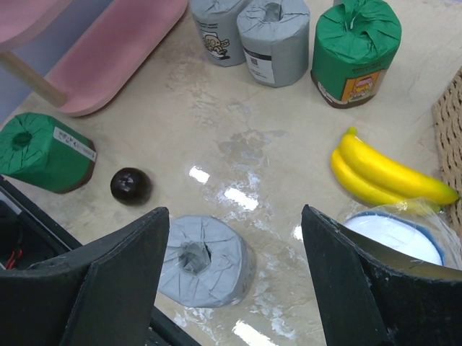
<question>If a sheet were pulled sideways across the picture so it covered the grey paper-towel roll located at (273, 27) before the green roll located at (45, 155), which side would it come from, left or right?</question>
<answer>right</answer>
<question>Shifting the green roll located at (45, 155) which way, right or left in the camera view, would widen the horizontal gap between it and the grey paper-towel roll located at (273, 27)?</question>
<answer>left</answer>
